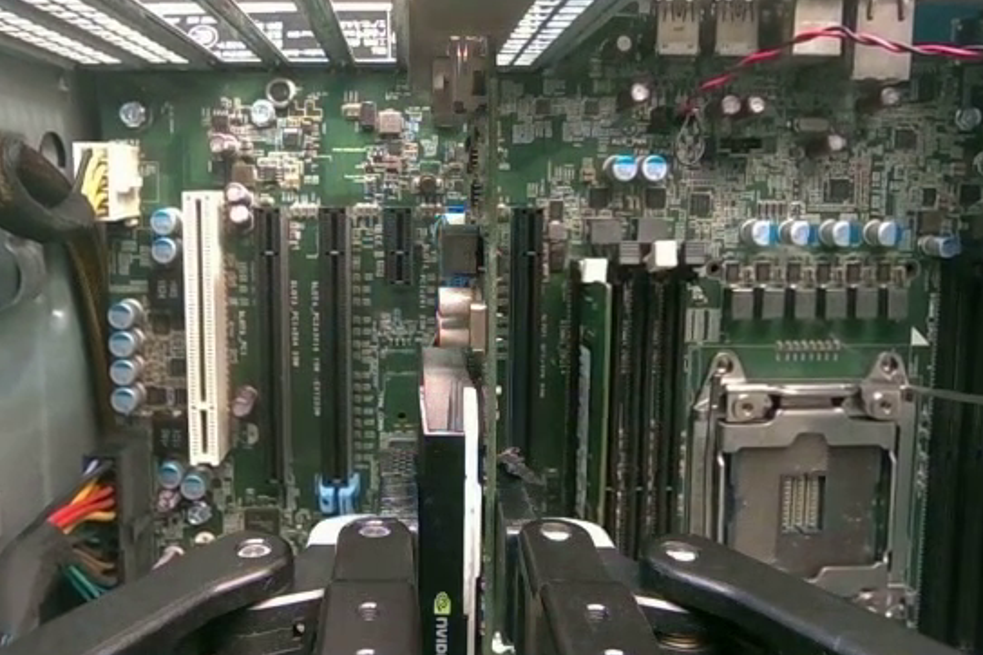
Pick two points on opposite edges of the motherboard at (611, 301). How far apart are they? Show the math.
Actual size ≈ 27.5 cm
Edge pixels: (110, 252), (937, 334)
Size in pixels = √((937 - 110)² + (334 - 252)²) = 831 px
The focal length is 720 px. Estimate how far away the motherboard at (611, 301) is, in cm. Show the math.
Depth = focal length · actual size / size in pixels = 720 · 27.5 / 831 = 23.8 cm
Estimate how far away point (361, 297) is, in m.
0.23
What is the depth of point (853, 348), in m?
0.24
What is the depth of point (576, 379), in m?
0.23
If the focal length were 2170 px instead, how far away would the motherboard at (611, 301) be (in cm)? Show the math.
Depth = focal length · actual size / size in pixels = 2170 · 27.5 / 831 = 71.8 cm
